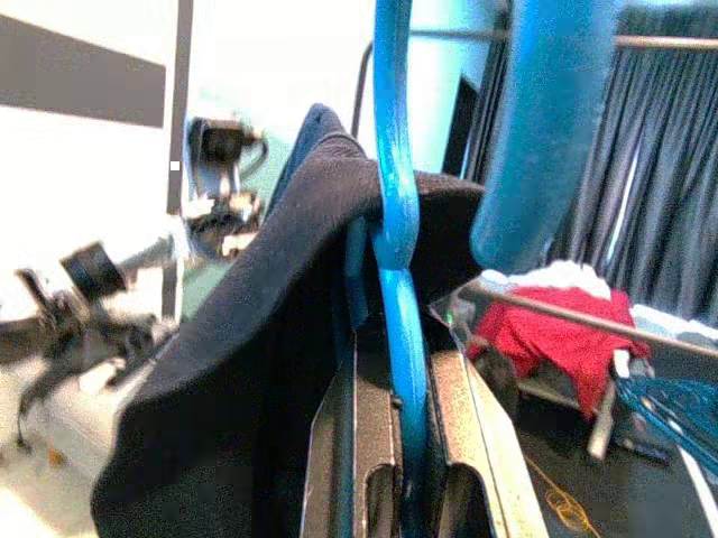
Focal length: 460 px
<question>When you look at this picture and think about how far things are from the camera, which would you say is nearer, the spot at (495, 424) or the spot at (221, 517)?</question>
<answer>spot at (495, 424)</answer>
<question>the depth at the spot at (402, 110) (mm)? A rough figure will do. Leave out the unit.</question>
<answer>77</answer>
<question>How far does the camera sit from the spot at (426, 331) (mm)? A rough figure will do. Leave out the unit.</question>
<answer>79</answer>
